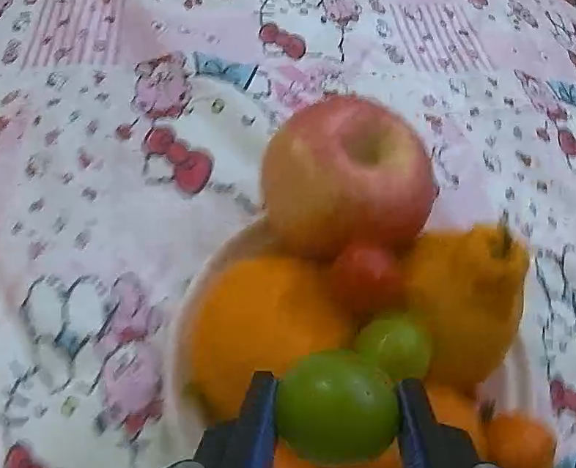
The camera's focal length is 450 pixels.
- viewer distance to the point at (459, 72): 0.365 meters
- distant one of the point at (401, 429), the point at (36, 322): The point at (36, 322)
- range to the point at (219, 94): 0.307 meters
